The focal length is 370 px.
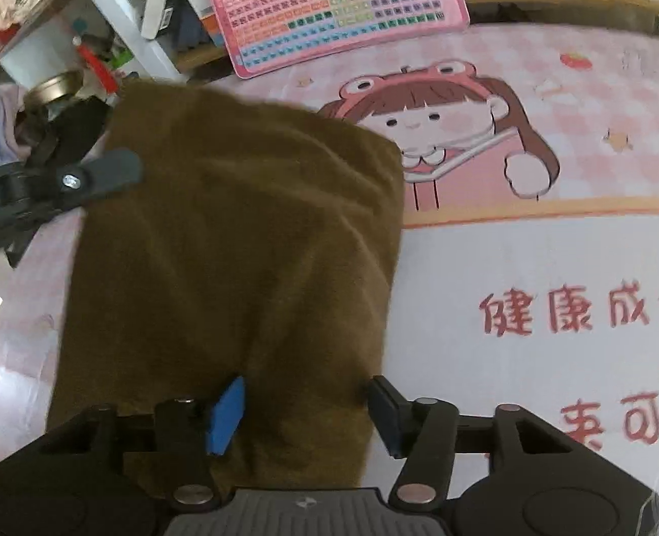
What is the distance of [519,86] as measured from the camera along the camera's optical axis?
0.966ft

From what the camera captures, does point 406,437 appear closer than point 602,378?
Yes

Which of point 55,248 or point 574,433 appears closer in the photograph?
point 574,433

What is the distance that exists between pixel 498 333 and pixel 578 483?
140 mm

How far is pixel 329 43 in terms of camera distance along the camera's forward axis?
1.415 ft

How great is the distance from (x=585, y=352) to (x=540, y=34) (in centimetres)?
39.3

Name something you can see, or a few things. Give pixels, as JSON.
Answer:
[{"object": "olive garment", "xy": [235, 240]}]

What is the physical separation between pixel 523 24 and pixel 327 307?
468mm

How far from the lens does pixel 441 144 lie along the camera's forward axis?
27.7cm

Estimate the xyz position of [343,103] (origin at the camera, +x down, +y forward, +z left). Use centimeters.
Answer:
(-16.4, 35.6, -1.6)

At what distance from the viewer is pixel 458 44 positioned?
367 mm

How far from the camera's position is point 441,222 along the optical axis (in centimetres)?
23.5

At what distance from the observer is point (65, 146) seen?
54.7 cm

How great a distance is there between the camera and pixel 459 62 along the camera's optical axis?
34.3 centimetres

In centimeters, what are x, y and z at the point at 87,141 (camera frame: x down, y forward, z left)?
(-25.3, 59.1, 45.6)

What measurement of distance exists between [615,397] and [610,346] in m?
0.028

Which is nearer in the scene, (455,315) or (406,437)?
(406,437)

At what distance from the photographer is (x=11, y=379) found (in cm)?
30.7
